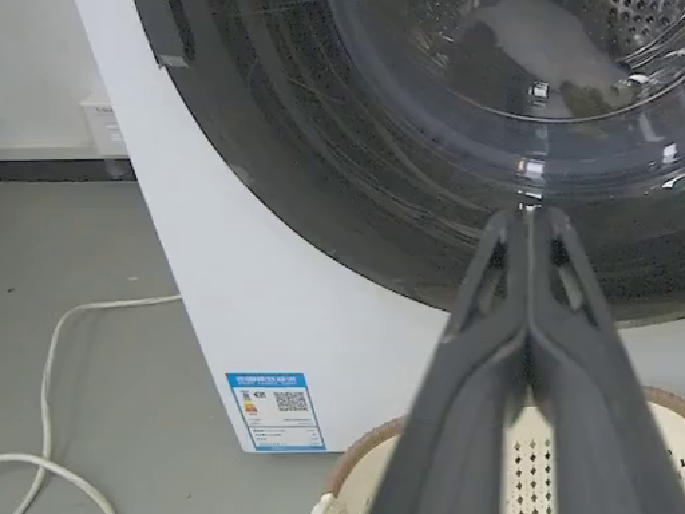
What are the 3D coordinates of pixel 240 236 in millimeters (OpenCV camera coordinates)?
(-72, -16, 529)

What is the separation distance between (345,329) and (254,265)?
0.091m

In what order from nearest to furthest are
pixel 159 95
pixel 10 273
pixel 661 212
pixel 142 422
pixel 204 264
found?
pixel 661 212 → pixel 159 95 → pixel 204 264 → pixel 142 422 → pixel 10 273

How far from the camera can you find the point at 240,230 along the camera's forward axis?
52.5 cm

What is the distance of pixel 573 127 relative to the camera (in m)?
0.447

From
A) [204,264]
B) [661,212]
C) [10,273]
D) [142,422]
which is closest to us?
[661,212]

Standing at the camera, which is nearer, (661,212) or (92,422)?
(661,212)

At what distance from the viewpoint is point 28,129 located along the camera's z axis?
125.0 centimetres

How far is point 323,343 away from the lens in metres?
0.583

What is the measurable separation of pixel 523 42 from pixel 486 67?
32 millimetres

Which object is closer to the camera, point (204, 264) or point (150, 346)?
point (204, 264)

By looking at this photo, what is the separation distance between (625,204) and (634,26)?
123 millimetres

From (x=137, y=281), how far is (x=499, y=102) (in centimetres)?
70.7

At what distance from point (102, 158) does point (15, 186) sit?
17.5cm

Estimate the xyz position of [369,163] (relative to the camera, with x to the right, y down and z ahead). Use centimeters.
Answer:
(1.8, -6.0, 43.8)

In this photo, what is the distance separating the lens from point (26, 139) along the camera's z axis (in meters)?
1.265

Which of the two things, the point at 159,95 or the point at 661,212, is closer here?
the point at 661,212

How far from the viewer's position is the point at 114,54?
0.446m

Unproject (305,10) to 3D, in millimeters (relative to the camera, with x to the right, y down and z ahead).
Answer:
(-23, -148, 402)

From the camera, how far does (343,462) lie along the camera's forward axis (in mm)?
517

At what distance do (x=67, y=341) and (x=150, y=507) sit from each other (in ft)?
1.009

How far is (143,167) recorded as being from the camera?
0.501 metres

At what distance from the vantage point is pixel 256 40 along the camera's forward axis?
40.4 cm
